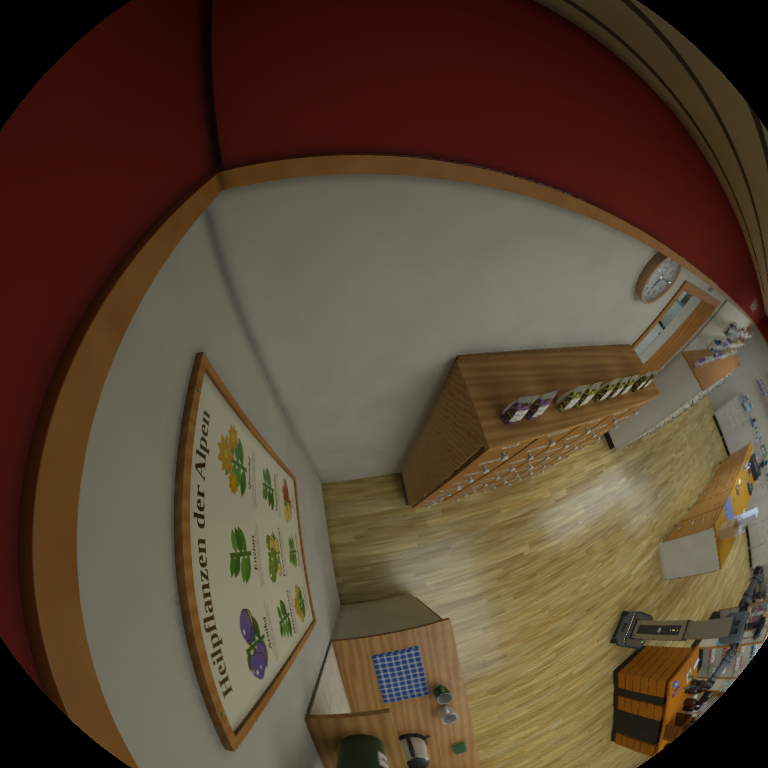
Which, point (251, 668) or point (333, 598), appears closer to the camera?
point (251, 668)

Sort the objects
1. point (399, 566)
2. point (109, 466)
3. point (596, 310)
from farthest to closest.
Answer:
point (399, 566)
point (596, 310)
point (109, 466)

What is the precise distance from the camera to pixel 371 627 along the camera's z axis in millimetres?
1069

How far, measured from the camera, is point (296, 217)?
0.460 meters

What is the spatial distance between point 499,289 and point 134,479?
88.3cm

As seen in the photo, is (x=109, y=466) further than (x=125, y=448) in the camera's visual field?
No

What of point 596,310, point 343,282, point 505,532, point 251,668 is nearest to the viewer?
point 251,668

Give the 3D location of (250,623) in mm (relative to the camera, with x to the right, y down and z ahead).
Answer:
(-242, 434, 327)

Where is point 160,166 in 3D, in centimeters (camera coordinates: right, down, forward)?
(-24.7, -24.0, 16.4)

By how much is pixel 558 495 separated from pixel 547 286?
2.412 meters

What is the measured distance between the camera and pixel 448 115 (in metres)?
0.290

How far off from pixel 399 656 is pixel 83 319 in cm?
157.7

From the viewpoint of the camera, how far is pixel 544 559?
1.891 metres

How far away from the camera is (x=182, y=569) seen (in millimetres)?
217

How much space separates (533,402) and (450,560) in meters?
1.809

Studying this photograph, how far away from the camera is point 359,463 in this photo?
186.5cm

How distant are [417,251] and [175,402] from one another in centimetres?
56.7

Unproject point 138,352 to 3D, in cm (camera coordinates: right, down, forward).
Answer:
(-28.7, -3.7, 23.3)

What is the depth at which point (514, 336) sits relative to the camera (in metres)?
0.935

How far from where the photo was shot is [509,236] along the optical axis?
571 millimetres

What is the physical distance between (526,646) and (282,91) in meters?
3.301

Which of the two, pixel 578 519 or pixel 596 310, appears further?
pixel 578 519

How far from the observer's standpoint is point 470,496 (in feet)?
7.297
